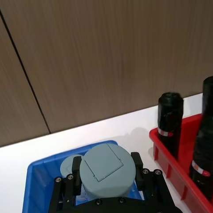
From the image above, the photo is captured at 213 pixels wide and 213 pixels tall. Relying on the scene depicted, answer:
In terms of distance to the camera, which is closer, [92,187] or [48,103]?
[92,187]

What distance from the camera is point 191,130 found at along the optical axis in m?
0.39

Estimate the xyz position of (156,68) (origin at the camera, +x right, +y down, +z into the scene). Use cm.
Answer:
(13.8, -10.6, 49.0)

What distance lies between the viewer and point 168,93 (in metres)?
0.30

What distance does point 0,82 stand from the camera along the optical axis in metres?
0.39

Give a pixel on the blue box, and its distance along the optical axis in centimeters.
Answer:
(29,188), 27.4 centimeters

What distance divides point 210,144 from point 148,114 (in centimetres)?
30.7

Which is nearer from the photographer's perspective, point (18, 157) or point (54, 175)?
point (54, 175)

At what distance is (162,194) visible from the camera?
14.0 centimetres

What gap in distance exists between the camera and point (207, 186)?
25.9 centimetres

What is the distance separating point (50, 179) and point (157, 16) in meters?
0.44

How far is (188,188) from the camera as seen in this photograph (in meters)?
0.26

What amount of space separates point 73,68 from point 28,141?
9.38 inches

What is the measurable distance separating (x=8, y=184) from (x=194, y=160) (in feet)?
1.20

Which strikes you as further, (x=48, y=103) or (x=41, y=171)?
(x=48, y=103)

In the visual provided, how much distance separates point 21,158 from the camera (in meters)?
0.42

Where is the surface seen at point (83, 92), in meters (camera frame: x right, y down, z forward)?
(-0.062, -0.037, 0.461)

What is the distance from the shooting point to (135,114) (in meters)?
0.53
